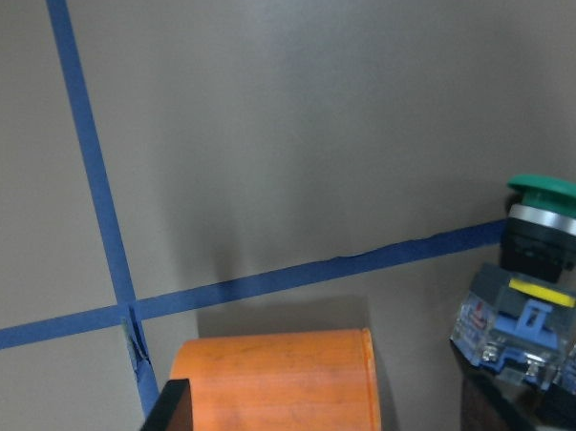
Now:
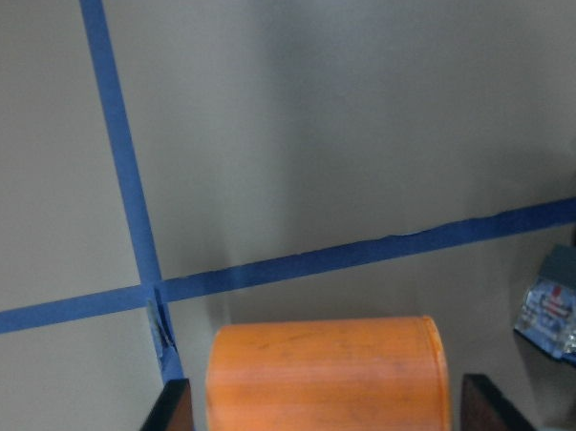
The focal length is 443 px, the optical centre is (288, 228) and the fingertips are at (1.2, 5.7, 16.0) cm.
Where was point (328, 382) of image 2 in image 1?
[273, 387]
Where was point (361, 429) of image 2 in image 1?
[302, 429]
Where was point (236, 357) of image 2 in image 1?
[195, 367]
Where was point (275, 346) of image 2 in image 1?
[229, 357]
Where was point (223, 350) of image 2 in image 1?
[183, 362]
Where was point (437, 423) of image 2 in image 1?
[368, 423]
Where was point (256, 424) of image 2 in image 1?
[211, 427]
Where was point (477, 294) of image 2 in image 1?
[417, 308]
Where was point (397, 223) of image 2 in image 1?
[344, 246]
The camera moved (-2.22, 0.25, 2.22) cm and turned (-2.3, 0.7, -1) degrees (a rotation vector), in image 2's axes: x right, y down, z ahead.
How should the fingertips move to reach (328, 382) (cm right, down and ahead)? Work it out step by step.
Same point in image 1: (273, 387)
Lens distortion: small
With the camera's turn undone = (273, 387) rotated by (2.3, -0.7, 1) degrees = (265, 367)
Parallax in x = 265 - 328 = -63 px
Pixels from centre = 265 - 288 = -23 px
Depth = (focal length · move right - pixels from centre · move ahead) / parallax = (443 · (-2.22) - (-23) · 2.22) / (-63) = (-983.46 - (-51.06)) / (-63) = -932.4 / (-63) = 14.8 cm
Right of the camera = (x - centre x) · depth / focal length = (328 - 288) · 14.8 / 443 = 1.3 cm
Down from the camera = (y - centre y) · depth / focal length = (382 - 228) · 14.8 / 443 = 5.1 cm
Offset = (right, down, depth) - fingertips = (1.3, 5.1, 14.8) - (1.2, 5.7, 16.0) = (0.1, -0.6, -1.2) cm
If I closed now, would that point be between the fingertips? yes
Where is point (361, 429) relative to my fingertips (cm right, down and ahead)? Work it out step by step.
Same point in image 1: (302, 429)
Lens distortion: small
With the camera's turn undone = (302, 429) rotated by (2.3, -0.7, 1) degrees = (293, 408)
Parallax in x = 293 - 361 = -68 px
Pixels from centre = 293 - 288 = 5 px
Depth = (focal length · move right - pixels from centre · move ahead) / parallax = (443 · (-2.22) - 5 · 2.22) / (-68) = (-983.46 - 11.1) / (-68) = -994.56 / (-68) = 14.6 cm
Right of the camera = (x - centre x) · depth / focal length = (361 - 288) · 14.6 / 443 = 2.4 cm
Down from the camera = (y - centre y) · depth / focal length = (429 - 228) · 14.6 / 443 = 6.6 cm
Offset = (right, down, depth) - fingertips = (2.4, 6.6, 14.6) - (1.2, 5.7, 16.0) = (1.2, 0.9, -1.4) cm
If I closed now, would that point be between the fingertips? yes
